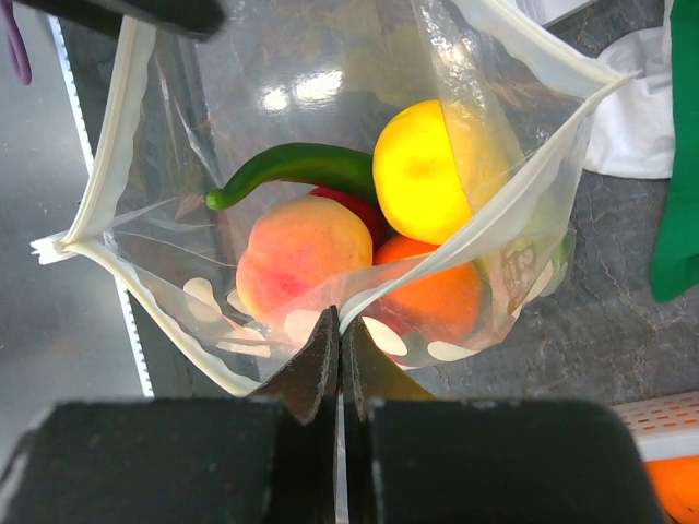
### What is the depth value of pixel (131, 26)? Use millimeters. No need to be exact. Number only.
167

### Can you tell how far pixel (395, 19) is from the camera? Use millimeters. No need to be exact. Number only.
305

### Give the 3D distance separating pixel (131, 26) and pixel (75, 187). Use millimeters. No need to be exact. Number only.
323

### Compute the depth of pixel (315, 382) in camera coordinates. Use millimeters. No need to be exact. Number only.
86

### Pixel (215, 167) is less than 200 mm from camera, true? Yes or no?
No.

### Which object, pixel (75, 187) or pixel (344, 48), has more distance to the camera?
pixel (75, 187)

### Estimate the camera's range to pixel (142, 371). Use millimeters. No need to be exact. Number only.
455

